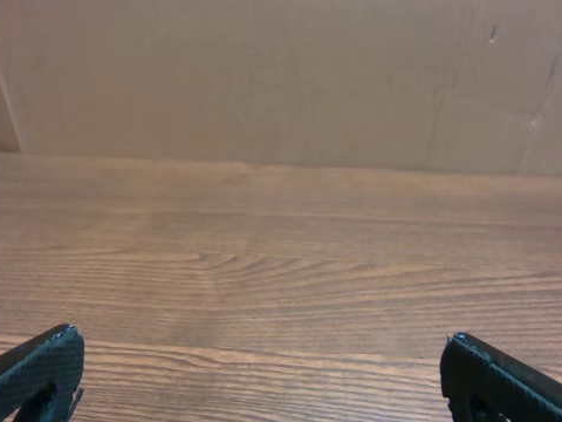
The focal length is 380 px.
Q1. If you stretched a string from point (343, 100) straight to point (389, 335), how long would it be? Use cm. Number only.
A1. 36.7

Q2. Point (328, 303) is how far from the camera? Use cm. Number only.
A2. 34.8

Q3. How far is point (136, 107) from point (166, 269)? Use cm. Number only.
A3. 31.5

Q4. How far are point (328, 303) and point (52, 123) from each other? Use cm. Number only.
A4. 52.9

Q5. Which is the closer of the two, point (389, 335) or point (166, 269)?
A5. point (389, 335)

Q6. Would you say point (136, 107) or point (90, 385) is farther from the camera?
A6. point (136, 107)

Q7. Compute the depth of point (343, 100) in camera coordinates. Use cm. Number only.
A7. 56.9

